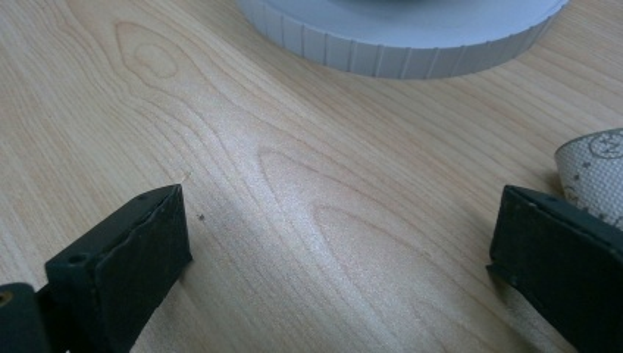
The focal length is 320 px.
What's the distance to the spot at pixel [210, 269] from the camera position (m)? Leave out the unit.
0.094
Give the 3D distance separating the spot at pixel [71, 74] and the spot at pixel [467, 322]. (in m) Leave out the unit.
0.168
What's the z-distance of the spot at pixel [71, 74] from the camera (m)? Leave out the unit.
0.129
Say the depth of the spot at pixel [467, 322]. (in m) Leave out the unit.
0.087
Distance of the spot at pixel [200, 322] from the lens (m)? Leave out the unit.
0.087
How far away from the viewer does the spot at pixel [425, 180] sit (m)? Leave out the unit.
0.107
